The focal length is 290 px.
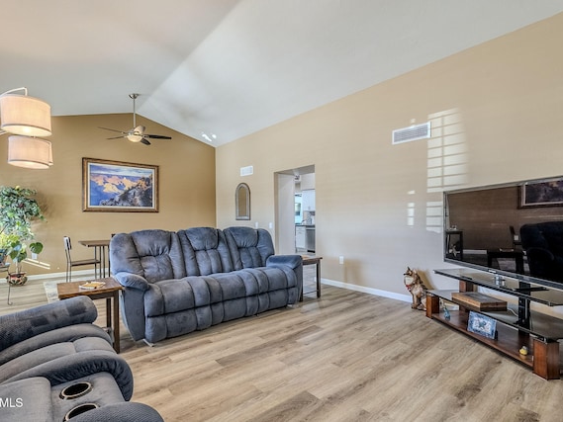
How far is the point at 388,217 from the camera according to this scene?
13.7 ft

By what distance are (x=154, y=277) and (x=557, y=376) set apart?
347 cm

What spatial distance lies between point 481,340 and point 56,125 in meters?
7.50

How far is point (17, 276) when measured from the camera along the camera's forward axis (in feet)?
15.1

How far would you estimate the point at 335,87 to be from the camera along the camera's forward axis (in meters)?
4.47

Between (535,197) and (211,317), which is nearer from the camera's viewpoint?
(535,197)

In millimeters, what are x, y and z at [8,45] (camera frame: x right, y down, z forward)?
(-2923, -1767, 2995)

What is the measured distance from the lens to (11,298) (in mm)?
4146

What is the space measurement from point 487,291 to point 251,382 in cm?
293

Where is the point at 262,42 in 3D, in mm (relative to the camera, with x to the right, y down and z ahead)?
(-249, -2155, 3745)

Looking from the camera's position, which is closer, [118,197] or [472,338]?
[472,338]

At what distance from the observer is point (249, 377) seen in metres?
2.13

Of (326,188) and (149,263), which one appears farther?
(326,188)

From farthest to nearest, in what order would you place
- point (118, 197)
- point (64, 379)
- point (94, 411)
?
point (118, 197) > point (64, 379) > point (94, 411)

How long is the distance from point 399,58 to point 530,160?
1856 millimetres

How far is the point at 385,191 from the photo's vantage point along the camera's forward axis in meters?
4.22

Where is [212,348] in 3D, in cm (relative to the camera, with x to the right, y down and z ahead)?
(-62, 123, 259)

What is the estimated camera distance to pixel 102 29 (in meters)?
3.18

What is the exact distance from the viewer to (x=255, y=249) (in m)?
4.05

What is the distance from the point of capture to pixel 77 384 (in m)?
1.15

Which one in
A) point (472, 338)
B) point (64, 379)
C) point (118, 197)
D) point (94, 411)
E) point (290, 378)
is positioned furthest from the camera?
point (118, 197)

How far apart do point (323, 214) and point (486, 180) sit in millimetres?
2360

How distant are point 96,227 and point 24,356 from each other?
545 cm
